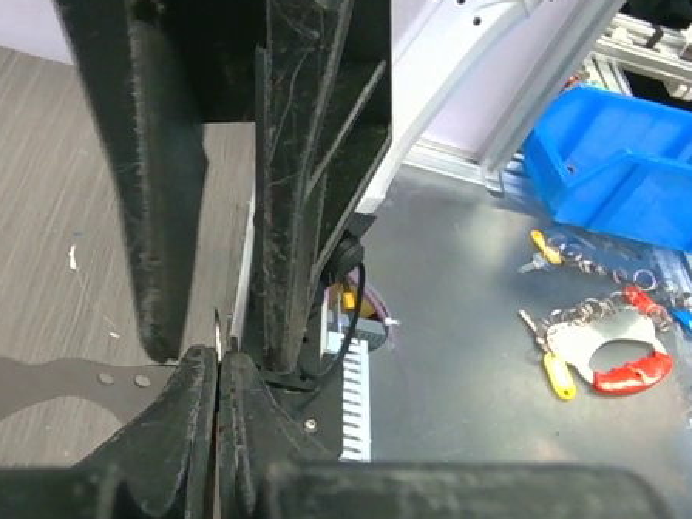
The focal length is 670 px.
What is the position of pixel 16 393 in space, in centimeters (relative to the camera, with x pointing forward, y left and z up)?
(46.8, 24.9, -10.1)

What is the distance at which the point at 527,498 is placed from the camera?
0.036m

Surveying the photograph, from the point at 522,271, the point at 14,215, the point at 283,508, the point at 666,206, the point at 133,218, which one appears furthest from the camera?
the point at 666,206

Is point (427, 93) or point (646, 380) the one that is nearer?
point (427, 93)

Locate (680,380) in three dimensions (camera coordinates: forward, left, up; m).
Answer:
(0.753, -0.338, -0.126)

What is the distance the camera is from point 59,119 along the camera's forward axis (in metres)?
0.679

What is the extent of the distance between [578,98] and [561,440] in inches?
17.80

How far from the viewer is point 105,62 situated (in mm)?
130

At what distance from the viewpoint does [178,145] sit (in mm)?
154

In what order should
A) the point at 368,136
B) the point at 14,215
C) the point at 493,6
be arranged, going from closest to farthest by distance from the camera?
the point at 368,136 < the point at 493,6 < the point at 14,215

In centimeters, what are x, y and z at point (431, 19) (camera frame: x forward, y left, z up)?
(47.1, -5.5, 16.2)

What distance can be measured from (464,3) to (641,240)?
1.718ft

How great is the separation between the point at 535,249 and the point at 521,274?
52mm

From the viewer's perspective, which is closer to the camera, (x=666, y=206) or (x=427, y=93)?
(x=427, y=93)

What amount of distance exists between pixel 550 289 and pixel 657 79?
2.277ft

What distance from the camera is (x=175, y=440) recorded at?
0.284 ft

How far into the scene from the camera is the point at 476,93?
842mm

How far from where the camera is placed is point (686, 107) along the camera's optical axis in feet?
4.390

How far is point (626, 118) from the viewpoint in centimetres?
92.0

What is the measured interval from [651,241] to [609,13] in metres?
0.288

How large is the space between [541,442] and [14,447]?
449 millimetres

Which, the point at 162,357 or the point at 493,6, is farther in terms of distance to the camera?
the point at 493,6

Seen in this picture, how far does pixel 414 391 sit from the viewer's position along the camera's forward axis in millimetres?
614
